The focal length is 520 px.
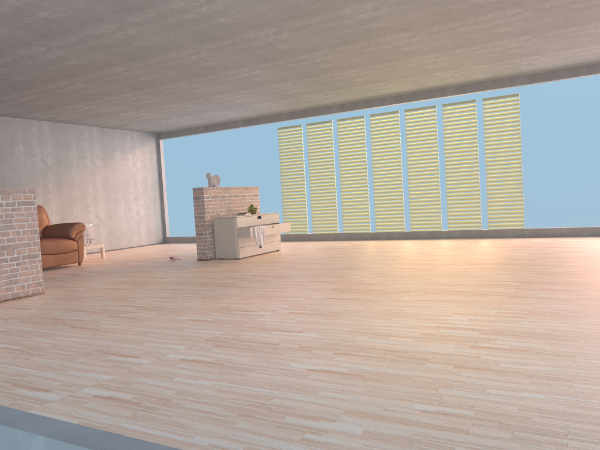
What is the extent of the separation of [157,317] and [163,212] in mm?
8270

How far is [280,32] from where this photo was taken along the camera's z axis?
5.19m

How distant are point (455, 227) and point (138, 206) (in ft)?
21.5

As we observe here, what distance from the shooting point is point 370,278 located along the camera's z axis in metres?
4.96

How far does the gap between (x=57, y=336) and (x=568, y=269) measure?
14.0 ft

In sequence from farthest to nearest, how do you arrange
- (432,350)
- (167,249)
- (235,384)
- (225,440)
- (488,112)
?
1. (167,249)
2. (488,112)
3. (432,350)
4. (235,384)
5. (225,440)

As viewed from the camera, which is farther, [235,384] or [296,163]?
[296,163]

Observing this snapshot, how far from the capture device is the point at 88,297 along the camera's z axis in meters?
4.85

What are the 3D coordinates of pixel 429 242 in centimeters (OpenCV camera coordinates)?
(205, 27, 824)

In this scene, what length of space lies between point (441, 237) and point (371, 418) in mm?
7177

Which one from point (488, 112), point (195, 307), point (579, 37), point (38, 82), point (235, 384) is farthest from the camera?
point (488, 112)

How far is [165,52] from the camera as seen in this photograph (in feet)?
18.5

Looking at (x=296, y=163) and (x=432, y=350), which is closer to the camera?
(x=432, y=350)

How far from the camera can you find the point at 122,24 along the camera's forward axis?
4702 millimetres

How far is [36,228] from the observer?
5.18 meters

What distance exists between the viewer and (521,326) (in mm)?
2938

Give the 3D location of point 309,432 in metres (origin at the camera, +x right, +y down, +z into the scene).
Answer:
(0.03, 0.70, 1.75)

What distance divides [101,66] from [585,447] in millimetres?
6013

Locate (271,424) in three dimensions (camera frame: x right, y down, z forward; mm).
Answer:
(-100, 705, 1836)

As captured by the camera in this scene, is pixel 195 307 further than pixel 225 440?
Yes

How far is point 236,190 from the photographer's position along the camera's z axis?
8102 mm

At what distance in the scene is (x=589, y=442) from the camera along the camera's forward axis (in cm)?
157

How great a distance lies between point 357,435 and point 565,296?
2.56 meters
